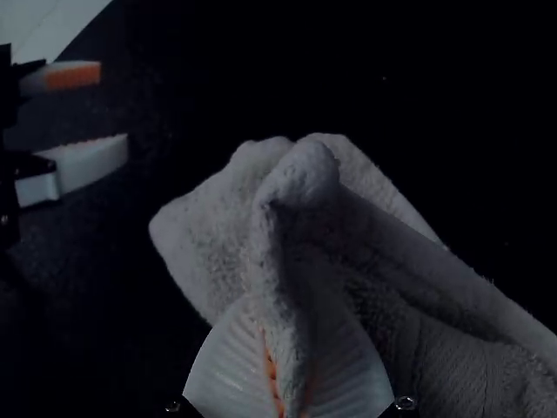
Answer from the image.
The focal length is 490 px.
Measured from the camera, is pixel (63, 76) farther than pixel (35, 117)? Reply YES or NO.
NO
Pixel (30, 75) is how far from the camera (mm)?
approx. 256mm
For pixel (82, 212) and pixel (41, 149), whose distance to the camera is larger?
pixel (41, 149)
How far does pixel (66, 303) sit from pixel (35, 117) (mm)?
approx. 212mm
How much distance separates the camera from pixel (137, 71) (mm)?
approx. 342mm
